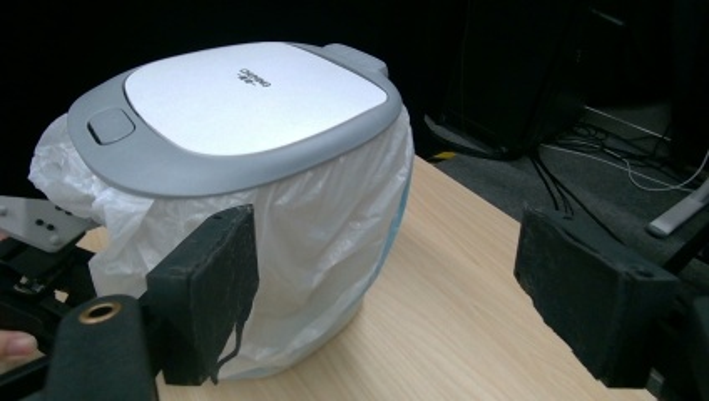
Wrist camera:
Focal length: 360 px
the spot at pixel 489,111 observed depth (metres): 1.705
the bin at 251,192 distance from viewpoint (metres): 0.190
depth of the spot at pixel 206,156 (metres): 0.191
